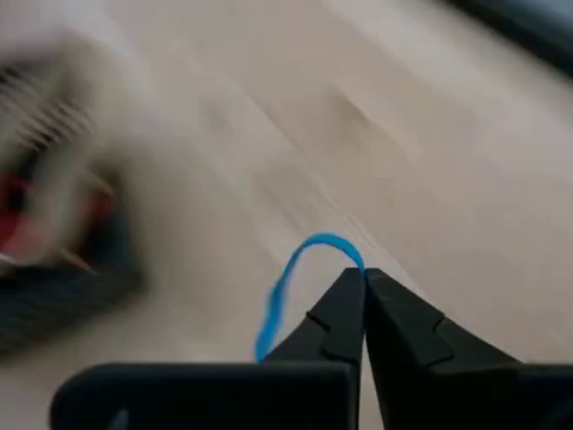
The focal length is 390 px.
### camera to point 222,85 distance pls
27.6 cm

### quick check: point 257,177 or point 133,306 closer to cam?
Point 133,306

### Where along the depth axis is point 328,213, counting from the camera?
20.7 cm

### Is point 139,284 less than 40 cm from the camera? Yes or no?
Yes

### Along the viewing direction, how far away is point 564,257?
17.1 cm

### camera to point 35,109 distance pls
22.7 cm

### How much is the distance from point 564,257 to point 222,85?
23.3 cm

